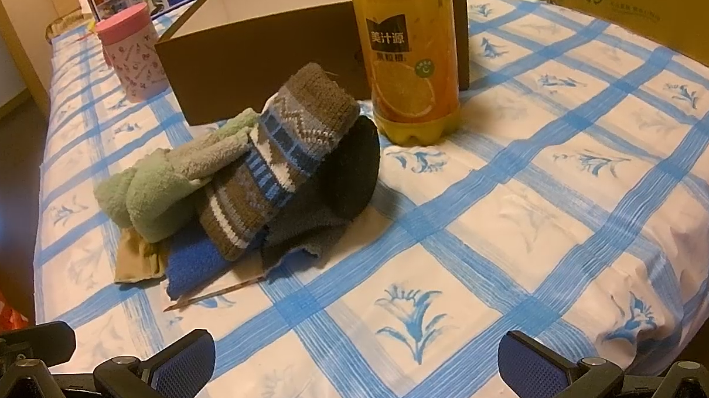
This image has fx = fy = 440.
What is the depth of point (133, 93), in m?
0.587
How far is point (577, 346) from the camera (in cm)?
23.9
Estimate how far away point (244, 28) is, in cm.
40.7
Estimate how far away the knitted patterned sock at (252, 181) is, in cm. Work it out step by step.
Actual size ~ 13.9 cm
Edge pixels: (208, 235), (335, 83)
Size in the image = sqrt((335 - 208)**2 + (235 - 83)**2) = 198 px
Depth = focal length * actual size / size in the image = 440 * 13.9 / 198 = 30.9 cm
